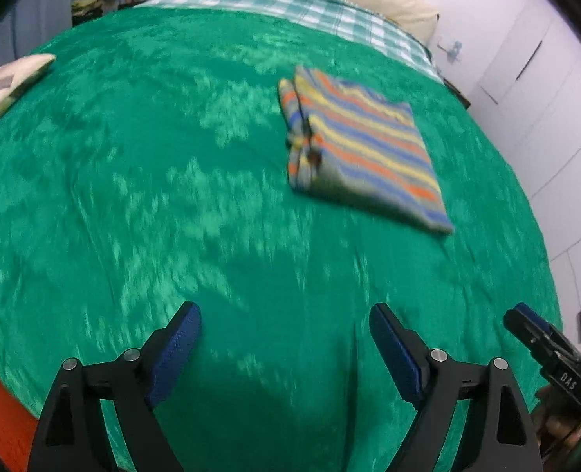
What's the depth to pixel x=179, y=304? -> 14.6 centimetres
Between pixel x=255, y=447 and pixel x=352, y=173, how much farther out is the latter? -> 10.1 centimetres
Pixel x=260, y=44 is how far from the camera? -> 43.3 centimetres
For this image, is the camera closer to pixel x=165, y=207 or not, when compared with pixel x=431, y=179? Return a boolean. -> true
